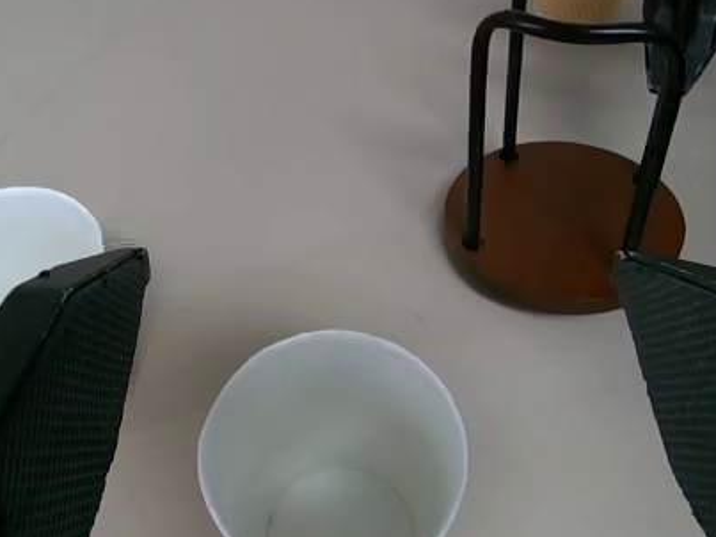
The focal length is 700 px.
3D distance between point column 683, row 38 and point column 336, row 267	17.0 centimetres.
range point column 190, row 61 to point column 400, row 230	18.3 centimetres.
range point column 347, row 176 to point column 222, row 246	7.5 centimetres.
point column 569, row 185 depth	35.0 centimetres.
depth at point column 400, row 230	34.4 centimetres.
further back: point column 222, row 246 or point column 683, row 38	Point column 222, row 246.
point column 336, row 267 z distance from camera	33.2 centimetres.
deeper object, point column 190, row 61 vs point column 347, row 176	Point column 190, row 61.
